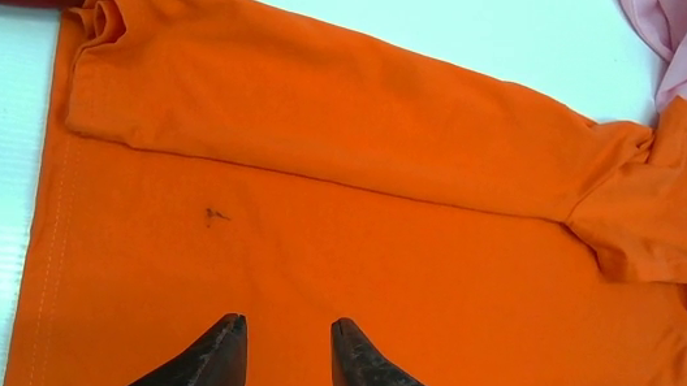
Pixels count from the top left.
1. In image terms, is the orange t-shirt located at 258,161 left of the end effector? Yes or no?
Yes
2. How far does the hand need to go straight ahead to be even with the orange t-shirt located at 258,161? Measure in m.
0.167
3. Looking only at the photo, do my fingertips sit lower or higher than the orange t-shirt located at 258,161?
Lower
